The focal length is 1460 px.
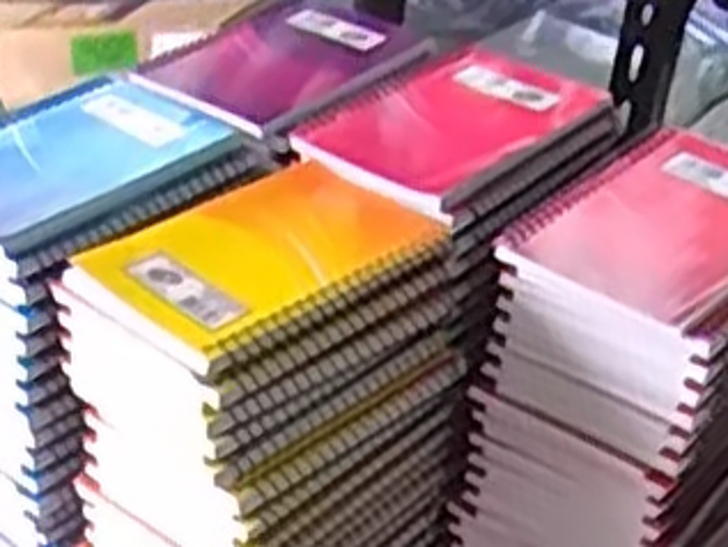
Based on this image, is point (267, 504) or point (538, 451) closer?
point (267, 504)

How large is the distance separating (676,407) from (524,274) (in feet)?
0.25

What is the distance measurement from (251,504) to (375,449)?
0.07m

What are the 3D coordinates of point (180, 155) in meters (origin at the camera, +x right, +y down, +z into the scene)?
(-0.077, -0.050, 0.611)

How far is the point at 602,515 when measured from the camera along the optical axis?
23.30 inches

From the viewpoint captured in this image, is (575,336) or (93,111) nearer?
(575,336)

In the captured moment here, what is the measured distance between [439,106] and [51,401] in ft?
0.71

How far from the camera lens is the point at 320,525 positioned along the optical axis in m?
0.57

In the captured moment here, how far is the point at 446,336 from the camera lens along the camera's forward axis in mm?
611

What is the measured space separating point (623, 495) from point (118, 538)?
20.3 cm

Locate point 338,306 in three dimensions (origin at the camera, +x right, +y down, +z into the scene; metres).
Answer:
(-0.009, 0.012, 0.544)

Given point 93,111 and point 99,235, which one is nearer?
point 99,235

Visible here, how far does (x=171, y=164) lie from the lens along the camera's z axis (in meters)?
0.60

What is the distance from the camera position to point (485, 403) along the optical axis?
1.992 ft

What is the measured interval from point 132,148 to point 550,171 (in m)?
0.18

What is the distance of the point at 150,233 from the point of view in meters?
0.57

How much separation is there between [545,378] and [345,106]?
0.526 feet

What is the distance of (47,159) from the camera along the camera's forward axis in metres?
0.61

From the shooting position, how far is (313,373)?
53.9 cm

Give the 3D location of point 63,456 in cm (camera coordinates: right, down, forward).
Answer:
(-12.3, 7.5, 59.3)

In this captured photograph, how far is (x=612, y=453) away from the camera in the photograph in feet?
1.90
